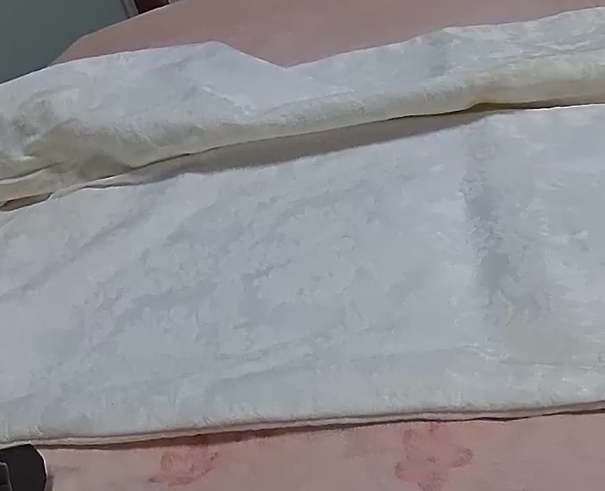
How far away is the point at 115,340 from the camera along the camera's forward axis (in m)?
0.25

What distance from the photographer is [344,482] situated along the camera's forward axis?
0.545 feet

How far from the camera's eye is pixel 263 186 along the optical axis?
306 millimetres

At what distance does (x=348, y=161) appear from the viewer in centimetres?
29.4

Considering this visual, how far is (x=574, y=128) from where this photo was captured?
0.24 metres

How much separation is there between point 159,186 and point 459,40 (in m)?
0.20

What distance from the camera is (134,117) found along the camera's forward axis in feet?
1.25

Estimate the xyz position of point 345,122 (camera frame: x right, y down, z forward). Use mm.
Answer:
(20, -62, 320)

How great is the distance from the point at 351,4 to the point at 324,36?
0.08 metres

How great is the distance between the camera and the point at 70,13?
1444 millimetres

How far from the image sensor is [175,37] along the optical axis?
1.955ft

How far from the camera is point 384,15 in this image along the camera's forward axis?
1.550 ft

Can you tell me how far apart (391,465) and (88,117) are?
31.1 centimetres

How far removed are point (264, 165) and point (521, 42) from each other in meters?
0.16

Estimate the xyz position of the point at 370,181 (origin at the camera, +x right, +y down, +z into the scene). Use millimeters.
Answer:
(28, -28, 274)

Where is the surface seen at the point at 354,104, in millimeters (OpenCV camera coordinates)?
(25, -71, 317)
